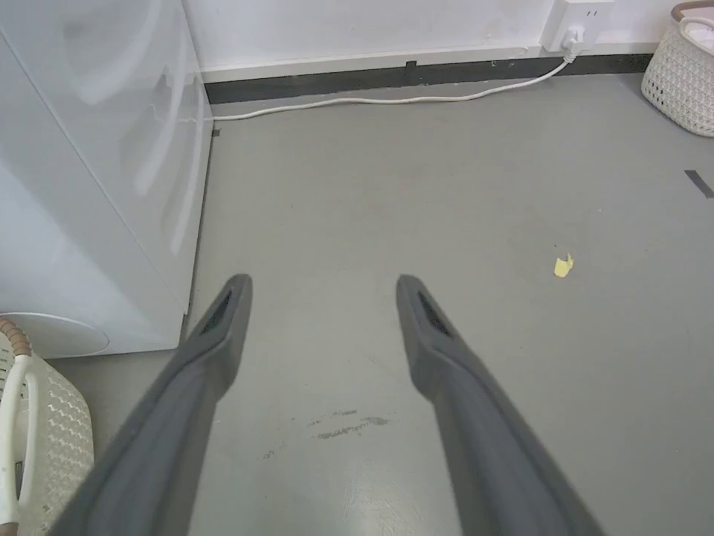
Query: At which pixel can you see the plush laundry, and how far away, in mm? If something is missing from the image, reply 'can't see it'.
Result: can't see it
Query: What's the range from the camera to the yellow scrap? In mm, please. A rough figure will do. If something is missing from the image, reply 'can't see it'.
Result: 533
